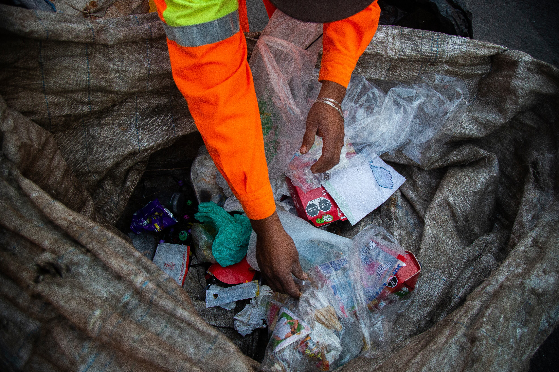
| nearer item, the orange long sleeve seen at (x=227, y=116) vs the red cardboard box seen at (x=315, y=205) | the orange long sleeve |
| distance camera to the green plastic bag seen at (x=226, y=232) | 39.8 inches |
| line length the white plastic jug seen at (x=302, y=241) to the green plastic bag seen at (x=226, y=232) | 8.6 inches |
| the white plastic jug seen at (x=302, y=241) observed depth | 39.5 inches |
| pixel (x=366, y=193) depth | 42.4 inches |
